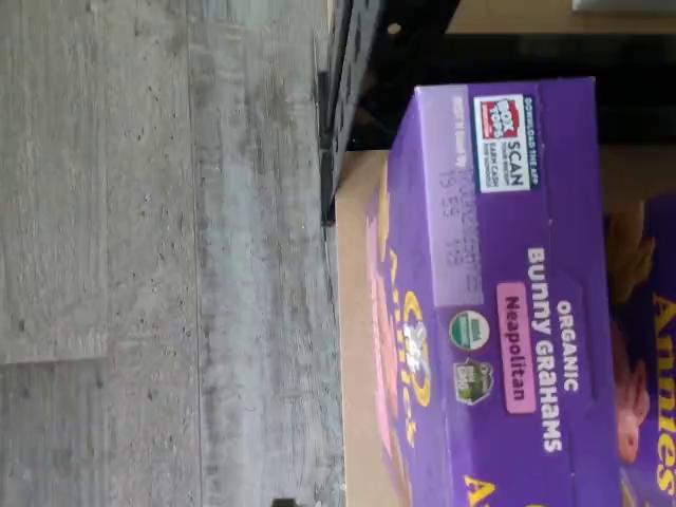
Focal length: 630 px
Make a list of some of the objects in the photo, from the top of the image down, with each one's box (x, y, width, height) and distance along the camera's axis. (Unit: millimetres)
1. purple cracker box: [367, 79, 254, 428], 158 mm
2. purple cracker box: [606, 195, 70, 312], 235 mm

